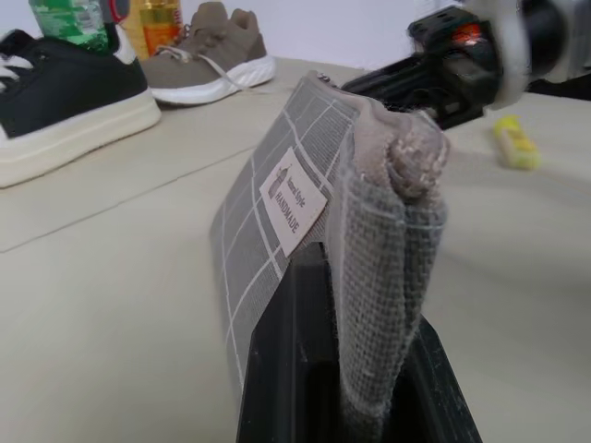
The scene depth at the spot at [402, 66] is 19.5 cm.
Of the spot at [183, 59] and the spot at [318, 210], nearest the camera position is the spot at [318, 210].
Between the spot at [448, 88] and the spot at [147, 73], the greater distance from the camera belongs to the spot at [147, 73].
The spot at [512, 82] is at a depth of 18.2 cm.
Going straight from the spot at [151, 113] to the spot at [147, 73] covers 8.2 cm.
In camera coordinates, the spot at [151, 113] has a depth of 41.9 cm.
